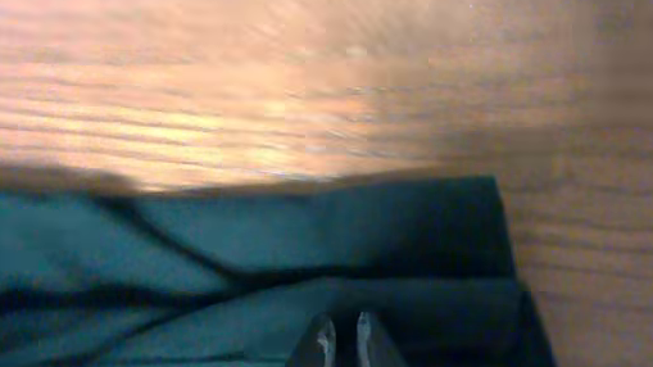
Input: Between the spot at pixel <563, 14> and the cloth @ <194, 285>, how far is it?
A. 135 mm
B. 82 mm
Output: A
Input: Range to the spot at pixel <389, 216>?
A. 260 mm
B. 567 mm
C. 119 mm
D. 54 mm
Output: C
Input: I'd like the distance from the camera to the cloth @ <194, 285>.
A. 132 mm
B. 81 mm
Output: A
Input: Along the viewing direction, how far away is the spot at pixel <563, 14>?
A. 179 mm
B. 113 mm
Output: B
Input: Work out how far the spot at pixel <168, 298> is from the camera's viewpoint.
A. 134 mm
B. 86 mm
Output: A
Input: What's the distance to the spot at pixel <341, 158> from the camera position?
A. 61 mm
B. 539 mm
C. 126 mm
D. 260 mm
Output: C
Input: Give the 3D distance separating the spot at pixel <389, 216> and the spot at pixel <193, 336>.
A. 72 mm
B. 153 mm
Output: A
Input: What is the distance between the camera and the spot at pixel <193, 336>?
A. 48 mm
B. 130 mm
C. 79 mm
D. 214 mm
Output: B
